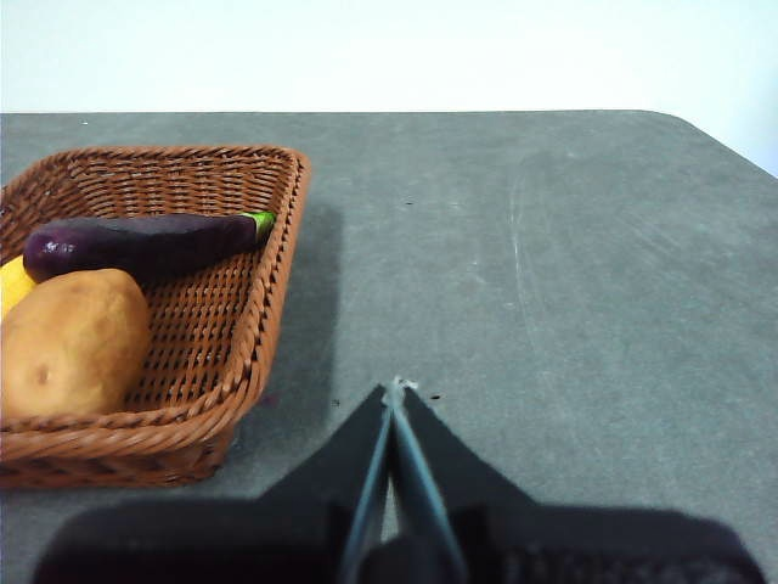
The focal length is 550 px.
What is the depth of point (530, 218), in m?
0.47
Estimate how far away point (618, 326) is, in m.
0.35
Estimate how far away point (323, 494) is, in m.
0.08
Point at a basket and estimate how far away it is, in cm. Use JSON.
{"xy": [261, 321], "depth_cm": 24.5}
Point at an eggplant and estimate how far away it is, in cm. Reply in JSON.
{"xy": [147, 243], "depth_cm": 31.0}
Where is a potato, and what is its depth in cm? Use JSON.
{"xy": [73, 344], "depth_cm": 22.8}
